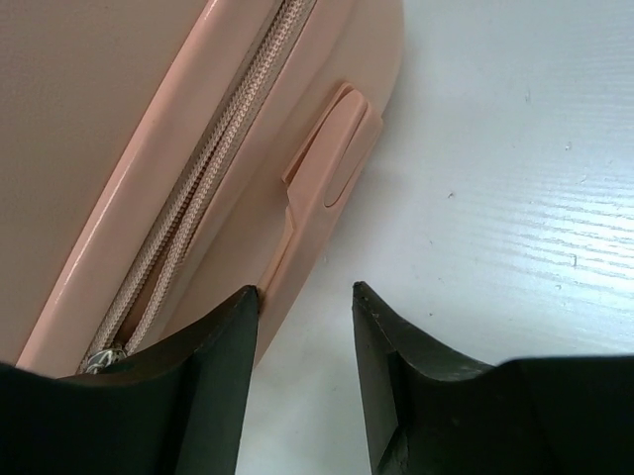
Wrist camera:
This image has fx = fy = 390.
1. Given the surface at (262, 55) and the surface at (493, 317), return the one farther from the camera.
The surface at (493, 317), I'd say.
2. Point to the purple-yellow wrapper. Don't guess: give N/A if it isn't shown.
N/A
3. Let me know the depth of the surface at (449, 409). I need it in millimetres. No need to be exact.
45 mm.
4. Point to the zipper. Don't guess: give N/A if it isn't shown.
(214, 167)
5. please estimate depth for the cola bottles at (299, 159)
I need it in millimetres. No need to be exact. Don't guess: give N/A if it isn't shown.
N/A
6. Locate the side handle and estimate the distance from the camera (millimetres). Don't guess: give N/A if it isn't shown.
(332, 157), 138 mm
